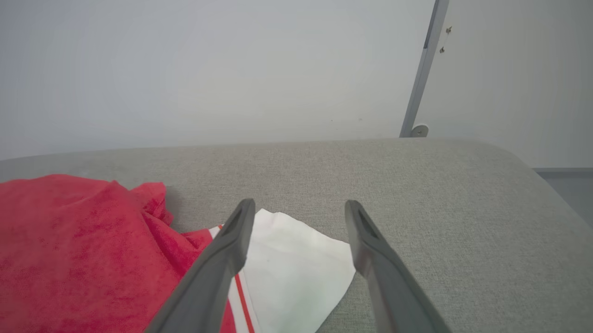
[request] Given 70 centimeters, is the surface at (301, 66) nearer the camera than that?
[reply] Yes.
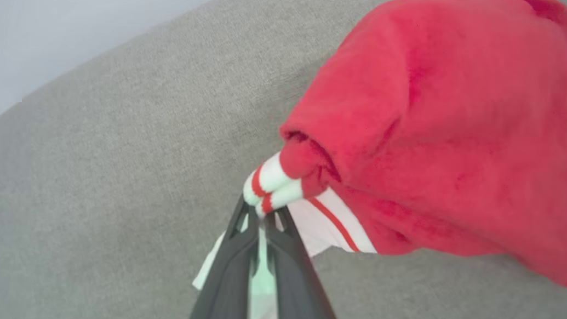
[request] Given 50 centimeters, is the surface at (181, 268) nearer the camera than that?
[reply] Yes.
